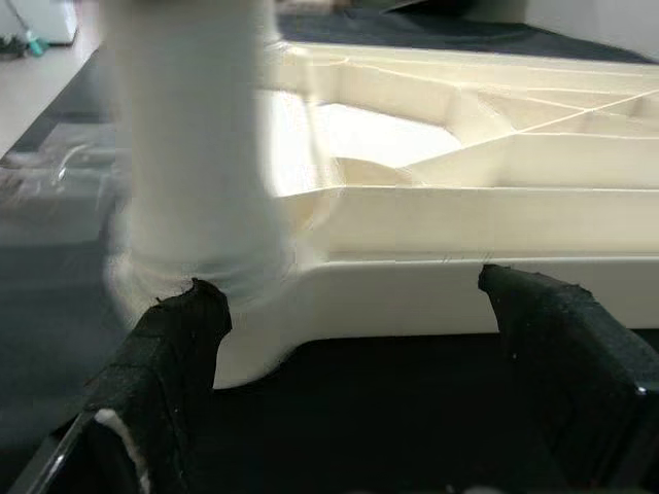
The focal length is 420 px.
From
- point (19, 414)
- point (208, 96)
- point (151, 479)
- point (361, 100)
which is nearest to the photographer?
point (151, 479)

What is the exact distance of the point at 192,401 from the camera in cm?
7.8

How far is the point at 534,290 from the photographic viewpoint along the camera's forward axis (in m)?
0.08

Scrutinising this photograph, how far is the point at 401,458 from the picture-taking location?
0.14 metres

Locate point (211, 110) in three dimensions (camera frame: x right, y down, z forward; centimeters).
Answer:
(-2.6, -2.9, 8.7)

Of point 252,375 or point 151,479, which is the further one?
point 252,375

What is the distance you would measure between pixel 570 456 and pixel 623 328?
23 mm

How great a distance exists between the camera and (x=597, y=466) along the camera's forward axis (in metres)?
0.07

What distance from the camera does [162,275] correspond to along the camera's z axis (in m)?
0.11

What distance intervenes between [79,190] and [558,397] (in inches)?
10.36

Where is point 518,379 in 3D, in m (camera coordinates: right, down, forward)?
(0.039, 0.027, 0.086)

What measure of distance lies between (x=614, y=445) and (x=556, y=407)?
12mm

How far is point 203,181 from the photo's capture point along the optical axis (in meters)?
0.10

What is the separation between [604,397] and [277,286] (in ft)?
0.26

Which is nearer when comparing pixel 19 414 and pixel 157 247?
pixel 157 247

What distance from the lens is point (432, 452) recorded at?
0.14 m

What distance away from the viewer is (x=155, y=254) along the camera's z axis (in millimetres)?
107

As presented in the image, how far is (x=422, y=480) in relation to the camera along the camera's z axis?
137 millimetres

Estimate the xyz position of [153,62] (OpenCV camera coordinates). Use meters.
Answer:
(-0.035, -0.036, 0.079)

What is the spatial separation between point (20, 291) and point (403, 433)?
0.17 metres

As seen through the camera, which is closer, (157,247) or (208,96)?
(208,96)

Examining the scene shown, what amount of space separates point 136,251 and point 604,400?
108 millimetres

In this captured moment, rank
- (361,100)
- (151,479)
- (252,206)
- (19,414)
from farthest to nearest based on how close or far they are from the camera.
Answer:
(361,100) → (19,414) → (252,206) → (151,479)
